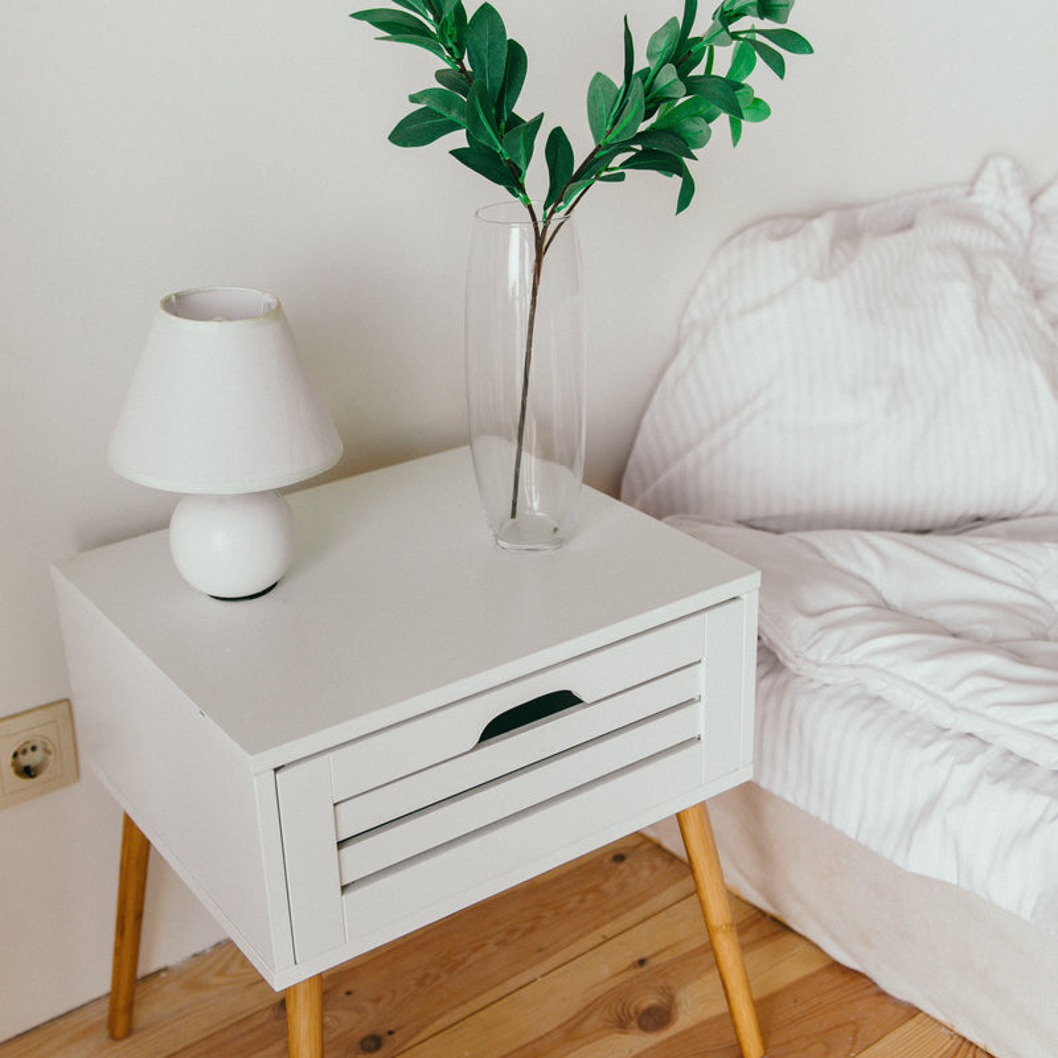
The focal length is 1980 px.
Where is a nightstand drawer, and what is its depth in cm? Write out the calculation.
Location: (513, 698)
Endpoints: (333, 775), (704, 632)
Size in the image = sqrt((704 - 333)^2 + (775 - 632)^2) = 398 px
True size: about 30.3 cm
Distance = focal length * true size / size in the image = 1980 * 30.3 / 398 = 150.7 cm
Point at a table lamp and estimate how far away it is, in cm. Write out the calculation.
Location: (224, 435)
Endpoints: (213, 287), (237, 597)
Size in the image = sqrt((237 - 213)^2 + (597 - 287)^2) = 311 px
True size: about 23.6 cm
Distance = focal length * true size / size in the image = 1980 * 23.6 / 311 = 150.3 cm
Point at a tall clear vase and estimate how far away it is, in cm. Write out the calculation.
Location: (527, 376)
Endpoints: (519, 204), (532, 548)
Size in the image = sqrt((532 - 519)^2 + (548 - 204)^2) = 344 px
True size: about 28.3 cm
Distance = focal length * true size / size in the image = 1980 * 28.3 / 344 = 162.9 cm
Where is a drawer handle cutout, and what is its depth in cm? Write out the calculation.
Location: (529, 713)
Endpoints: (478, 739), (577, 694)
Size in the image = sqrt((577 - 478)^2 + (739 - 694)^2) = 109 px
True size: about 8.7 cm
Distance = focal length * true size / size in the image = 1980 * 8.7 / 109 = 158.0 cm
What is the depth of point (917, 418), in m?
2.017
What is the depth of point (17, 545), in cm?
171.1
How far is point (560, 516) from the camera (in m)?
1.687
